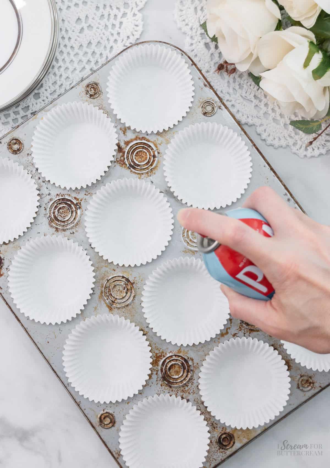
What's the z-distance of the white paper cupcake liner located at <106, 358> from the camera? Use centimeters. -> 46.9 cm.
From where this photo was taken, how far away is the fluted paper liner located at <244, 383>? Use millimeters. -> I'd say 461 mm.
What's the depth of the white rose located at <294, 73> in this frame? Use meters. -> It's about 0.407 m away.
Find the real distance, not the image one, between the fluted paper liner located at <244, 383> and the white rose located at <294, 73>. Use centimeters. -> I get 23.7 cm.
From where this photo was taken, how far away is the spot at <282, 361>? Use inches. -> It's about 17.6 in away.
